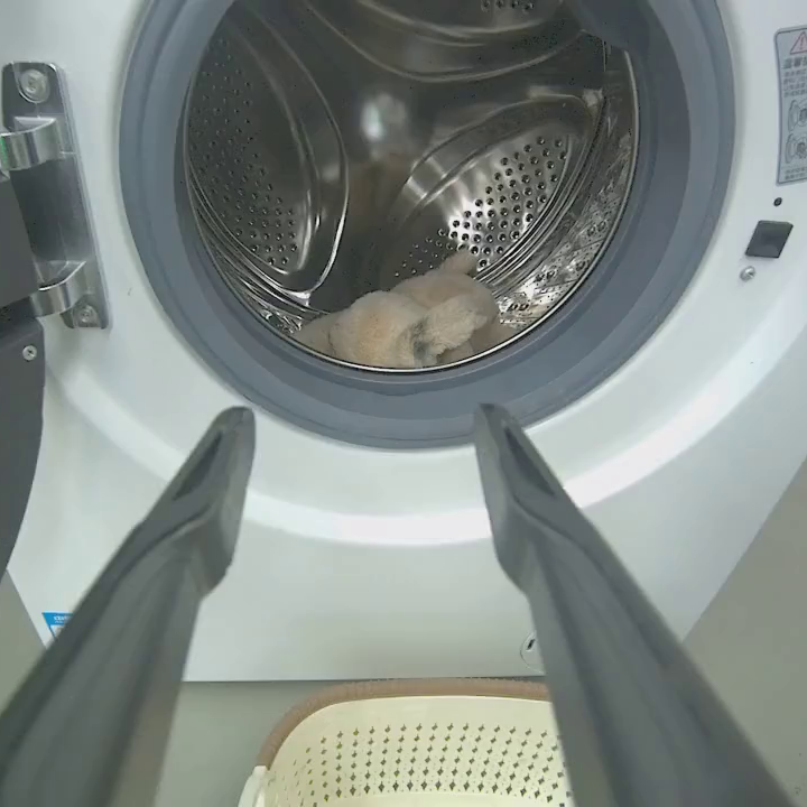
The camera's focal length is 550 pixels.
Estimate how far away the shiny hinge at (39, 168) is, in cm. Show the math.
Real size: about 14.0 cm
Opposite edges: (18, 61), (70, 326)
Size in the image = sqrt((70 - 18)^2 + (326 - 61)^2) = 270 px
Depth = focal length * real size / size in the image = 550 * 14.0 / 270 = 28.5 cm
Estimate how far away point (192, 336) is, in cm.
33.9
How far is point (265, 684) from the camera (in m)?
0.547
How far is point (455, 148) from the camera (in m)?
0.633
